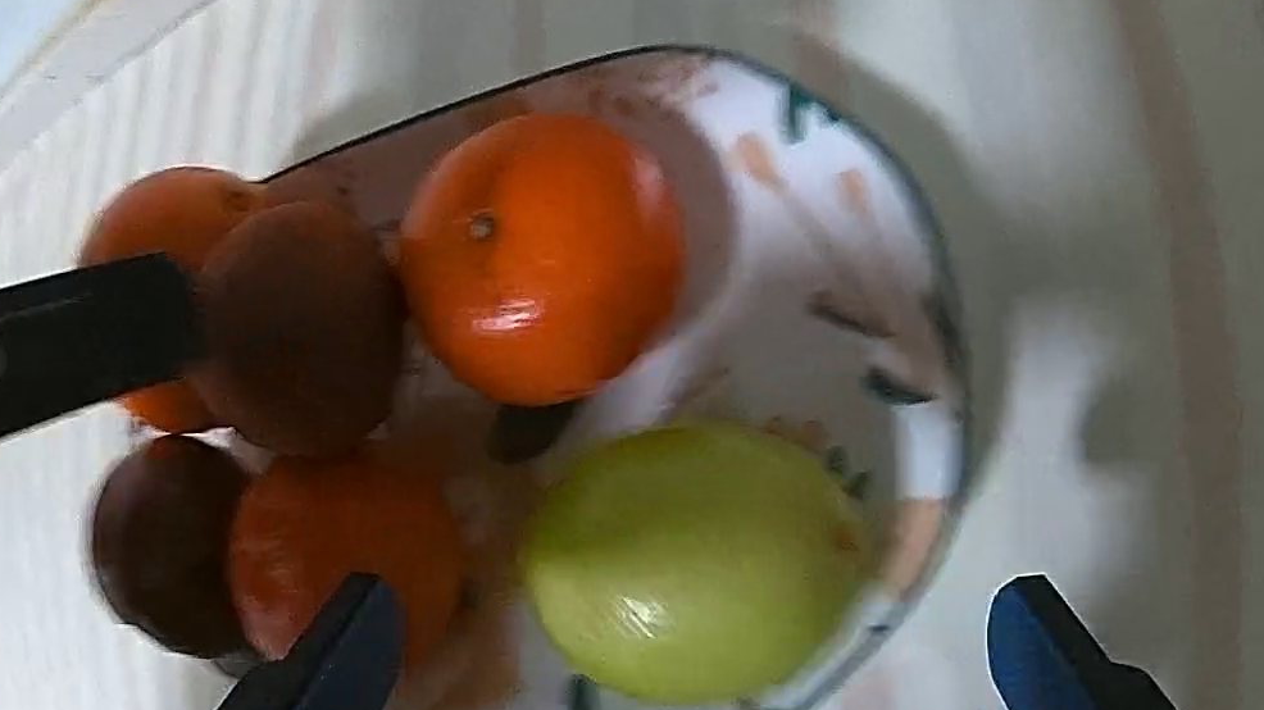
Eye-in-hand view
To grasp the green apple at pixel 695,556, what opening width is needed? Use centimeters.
5 cm.
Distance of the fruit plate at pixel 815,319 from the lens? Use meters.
0.17 m.
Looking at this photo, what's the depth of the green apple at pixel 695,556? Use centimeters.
12 cm.
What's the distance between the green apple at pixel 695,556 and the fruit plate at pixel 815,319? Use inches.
3 in.
